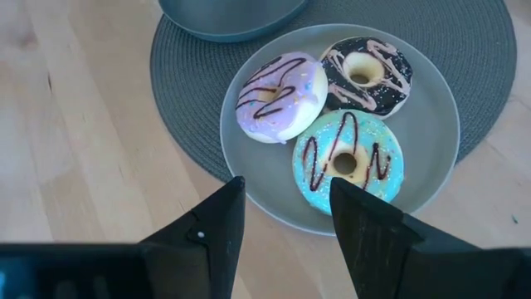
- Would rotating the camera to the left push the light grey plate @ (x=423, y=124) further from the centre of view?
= yes
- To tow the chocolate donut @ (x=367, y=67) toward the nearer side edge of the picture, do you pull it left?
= no
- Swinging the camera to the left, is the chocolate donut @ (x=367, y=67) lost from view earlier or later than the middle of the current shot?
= earlier
